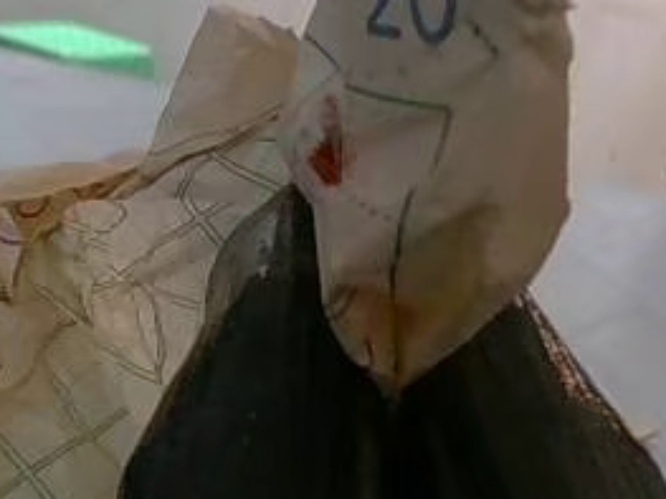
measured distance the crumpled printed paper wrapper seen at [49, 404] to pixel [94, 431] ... 0.2in
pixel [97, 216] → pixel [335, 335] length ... 2.5in
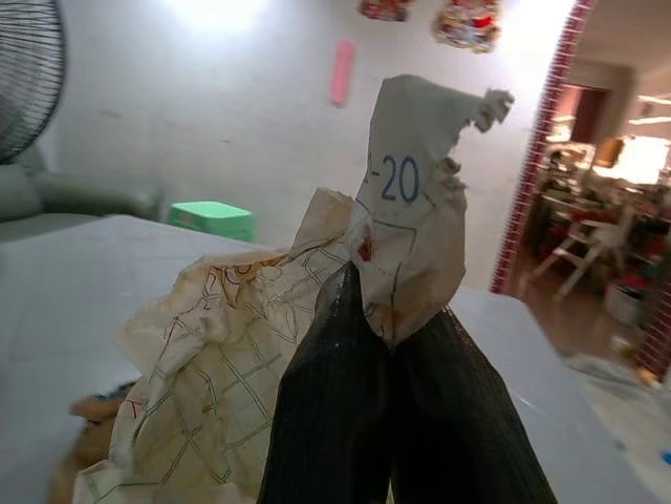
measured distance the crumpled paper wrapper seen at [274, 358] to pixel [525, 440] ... 2.5in
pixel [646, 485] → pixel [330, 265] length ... 14.3in
